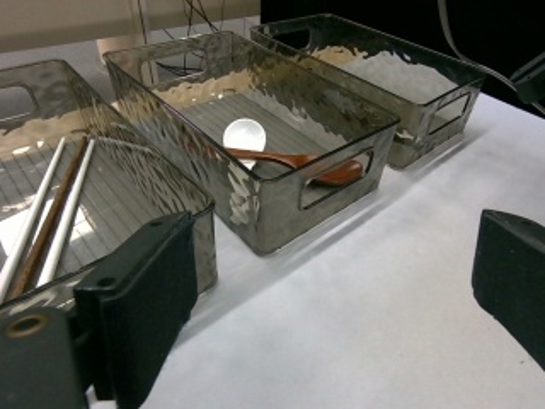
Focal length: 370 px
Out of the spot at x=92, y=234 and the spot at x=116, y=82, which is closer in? spot at x=92, y=234
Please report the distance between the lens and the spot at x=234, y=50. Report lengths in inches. 18.1
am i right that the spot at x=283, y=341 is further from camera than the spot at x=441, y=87 No
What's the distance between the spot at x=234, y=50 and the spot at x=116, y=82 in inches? 5.8
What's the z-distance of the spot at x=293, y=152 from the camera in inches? 15.6
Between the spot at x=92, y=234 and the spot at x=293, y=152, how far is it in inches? 8.1
